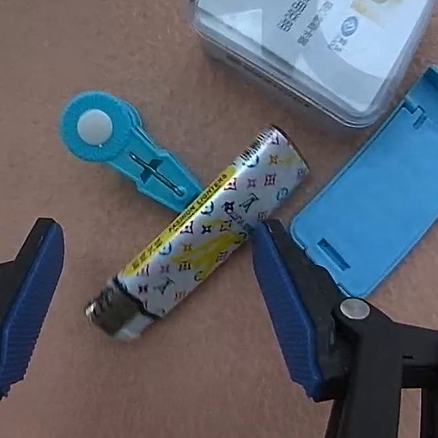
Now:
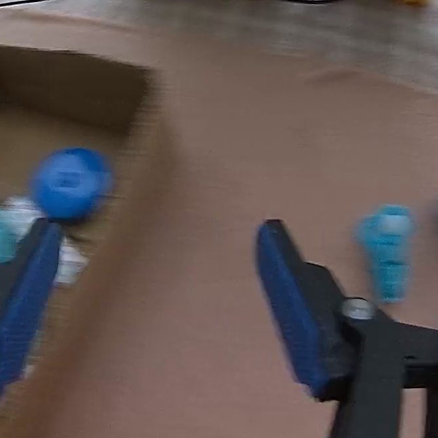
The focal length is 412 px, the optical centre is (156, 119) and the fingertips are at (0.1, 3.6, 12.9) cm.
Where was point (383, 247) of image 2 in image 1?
[110, 158]
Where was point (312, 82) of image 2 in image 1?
out of view
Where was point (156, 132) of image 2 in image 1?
out of view
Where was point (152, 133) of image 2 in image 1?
out of view
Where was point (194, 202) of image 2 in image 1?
out of view
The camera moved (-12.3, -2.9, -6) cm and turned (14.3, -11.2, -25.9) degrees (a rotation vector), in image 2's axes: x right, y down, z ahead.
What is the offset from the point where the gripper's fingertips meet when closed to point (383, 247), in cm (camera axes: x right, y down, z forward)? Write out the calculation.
In image 1: (110, 158)
Lens distortion: too large to triangulate
Estimated depth ≈ 18.3 cm
Right of the camera ≈ 11.8 cm
Down from the camera ≈ 6.7 cm
Offset = (right, down, depth) - fingertips = (11.8, 6.7, 18.3) - (0.1, 3.6, 12.9) = (11.7, 3.1, 5.4) cm
Is that point where the fingertips would close? no
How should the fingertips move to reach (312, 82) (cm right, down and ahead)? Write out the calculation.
In image 1: out of view, so can't triangulate
Estimated depth ≈ 27.8 cm
Right of the camera ≈ 11.1 cm
Down from the camera ≈ -2.6 cm
Offset = (right, down, depth) - fingertips = (11.1, -2.6, 27.8) - (0.1, 3.6, 12.9) = (11.0, -6.2, 14.9) cm
Is that point where the fingertips would close? no
